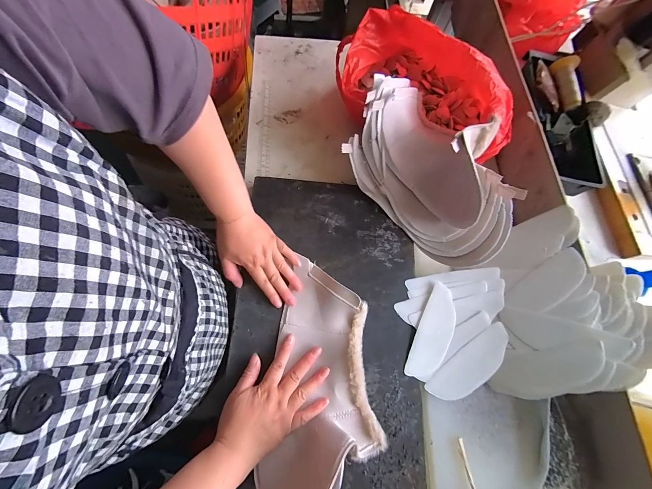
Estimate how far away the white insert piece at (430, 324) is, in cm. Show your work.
Edge pixels: (450, 290), (417, 378)
Real size ≈ 14.9 cm
Size in the image = √((450 − 417)² + (378 − 290)²) = 94 px
Focal length ≈ 280 px
Distance from the camera = focal length × real size ÷ size in the image = 280 × 14.9 ÷ 94 = 44.4 cm
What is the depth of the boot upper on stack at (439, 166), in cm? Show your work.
Edge pixels: (396, 88), (472, 225)
Real size ≈ 26.4 cm
Size in the image = √((472 − 396)² + (225 − 88)²) = 157 px
Distance from the camera = focal length × real size ÷ size in the image = 280 × 26.4 ÷ 157 = 47.1 cm
